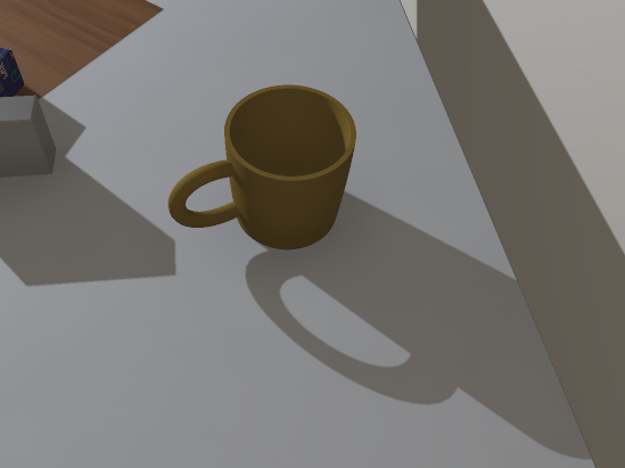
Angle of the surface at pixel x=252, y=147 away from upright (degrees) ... 4
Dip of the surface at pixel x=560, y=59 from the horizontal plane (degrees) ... 90
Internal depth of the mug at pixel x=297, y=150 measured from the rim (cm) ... 6
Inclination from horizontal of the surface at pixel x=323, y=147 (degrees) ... 86
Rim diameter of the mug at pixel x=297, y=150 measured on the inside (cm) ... 7
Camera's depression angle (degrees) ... 55
